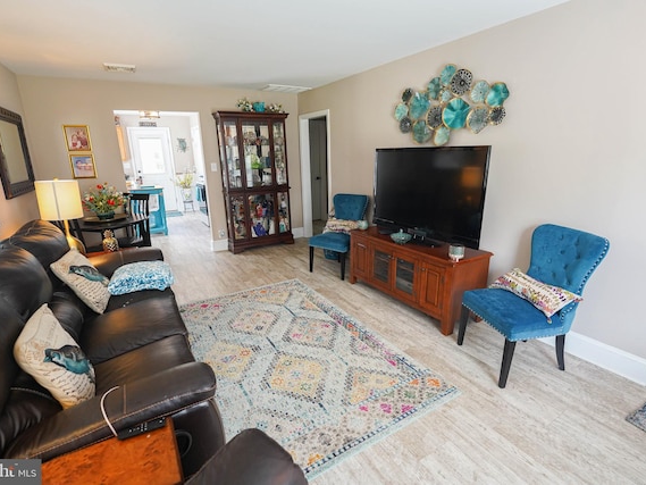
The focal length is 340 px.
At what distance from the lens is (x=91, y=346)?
5.95ft

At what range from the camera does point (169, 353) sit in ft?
5.68

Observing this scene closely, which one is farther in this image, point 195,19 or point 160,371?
point 195,19

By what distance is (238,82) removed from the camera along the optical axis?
446cm

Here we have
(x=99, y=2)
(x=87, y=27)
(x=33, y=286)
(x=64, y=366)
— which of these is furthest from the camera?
(x=87, y=27)

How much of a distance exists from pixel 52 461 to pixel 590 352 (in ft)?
9.87

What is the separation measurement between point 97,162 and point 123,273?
2685 mm

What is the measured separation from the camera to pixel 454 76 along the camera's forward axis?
2905 mm

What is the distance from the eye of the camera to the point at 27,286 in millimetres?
1690

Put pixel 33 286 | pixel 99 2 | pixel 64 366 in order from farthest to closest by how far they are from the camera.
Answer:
pixel 99 2 > pixel 33 286 > pixel 64 366

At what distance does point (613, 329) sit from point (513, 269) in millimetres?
697

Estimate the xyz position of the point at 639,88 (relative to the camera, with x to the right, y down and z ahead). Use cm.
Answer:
(187, -91, 197)

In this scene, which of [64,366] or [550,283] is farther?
[550,283]

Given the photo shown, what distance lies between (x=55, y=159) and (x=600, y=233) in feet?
18.2

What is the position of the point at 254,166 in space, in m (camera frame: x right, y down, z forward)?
(-1.03, -1.14, 5.09)

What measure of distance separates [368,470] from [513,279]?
5.20 ft

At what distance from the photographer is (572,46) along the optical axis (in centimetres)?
222

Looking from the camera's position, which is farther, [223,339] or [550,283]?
[223,339]

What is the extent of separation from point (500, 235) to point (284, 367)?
206 cm

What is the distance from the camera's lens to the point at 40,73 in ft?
12.4

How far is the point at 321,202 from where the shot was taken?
7.00 meters

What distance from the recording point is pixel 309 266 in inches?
171

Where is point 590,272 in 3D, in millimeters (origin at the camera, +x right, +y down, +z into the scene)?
(1663, 184, 2078)
